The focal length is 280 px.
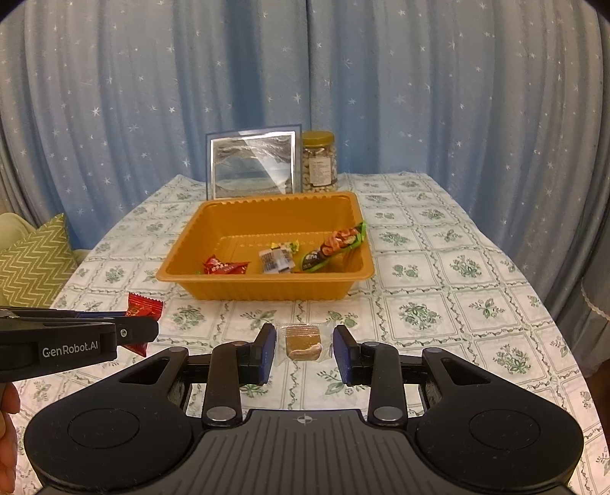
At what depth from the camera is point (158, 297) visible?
39.3 centimetres

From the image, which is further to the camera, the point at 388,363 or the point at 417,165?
the point at 417,165

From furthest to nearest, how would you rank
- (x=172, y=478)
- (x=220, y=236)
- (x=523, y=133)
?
(x=523, y=133) > (x=220, y=236) > (x=172, y=478)

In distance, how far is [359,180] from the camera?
714 millimetres

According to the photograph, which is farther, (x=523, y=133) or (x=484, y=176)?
(x=484, y=176)

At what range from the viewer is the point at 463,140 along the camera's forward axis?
74.8 cm

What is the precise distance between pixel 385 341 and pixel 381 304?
0.062 m

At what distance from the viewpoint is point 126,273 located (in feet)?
1.454

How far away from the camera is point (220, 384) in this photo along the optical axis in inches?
2.71

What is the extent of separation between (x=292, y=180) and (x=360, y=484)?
1.892 feet

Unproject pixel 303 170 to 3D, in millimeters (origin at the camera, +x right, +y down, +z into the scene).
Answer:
(-2, -213, 630)

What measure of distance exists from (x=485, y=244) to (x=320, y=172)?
0.380 meters

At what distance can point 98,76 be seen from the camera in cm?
59.3

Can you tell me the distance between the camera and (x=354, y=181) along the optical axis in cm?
70.9

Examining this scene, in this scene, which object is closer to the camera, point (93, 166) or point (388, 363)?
point (388, 363)

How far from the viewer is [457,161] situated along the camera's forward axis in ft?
2.608

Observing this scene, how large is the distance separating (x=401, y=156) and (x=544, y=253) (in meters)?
0.840

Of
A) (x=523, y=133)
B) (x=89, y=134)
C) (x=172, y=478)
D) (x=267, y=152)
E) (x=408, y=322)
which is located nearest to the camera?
(x=172, y=478)

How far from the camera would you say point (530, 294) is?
0.326 m

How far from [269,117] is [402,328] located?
633 millimetres

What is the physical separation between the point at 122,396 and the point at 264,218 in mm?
448

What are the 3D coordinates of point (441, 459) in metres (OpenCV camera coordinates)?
(0.026, 0.037, 0.040)

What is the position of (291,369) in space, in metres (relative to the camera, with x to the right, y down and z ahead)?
(-0.013, 0.113, 0.287)
